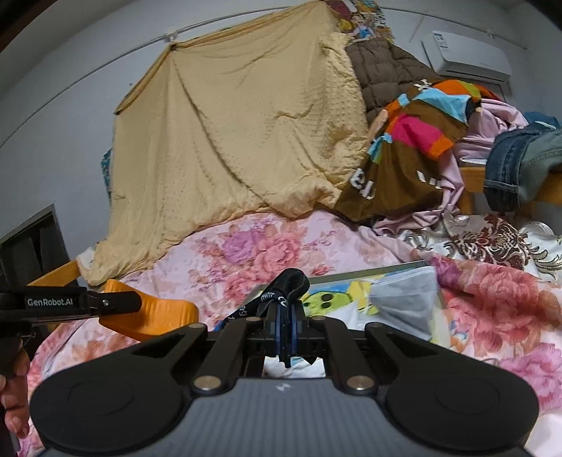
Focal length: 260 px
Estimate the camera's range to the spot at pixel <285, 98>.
102.6 cm
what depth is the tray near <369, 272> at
48.4 cm
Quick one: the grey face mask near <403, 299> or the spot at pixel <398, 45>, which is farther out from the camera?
The spot at pixel <398, 45>
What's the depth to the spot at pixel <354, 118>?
75.5 cm
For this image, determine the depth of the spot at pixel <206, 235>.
81.5 cm
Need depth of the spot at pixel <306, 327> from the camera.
9.8 cm
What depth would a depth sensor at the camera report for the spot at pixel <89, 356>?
31.9 cm
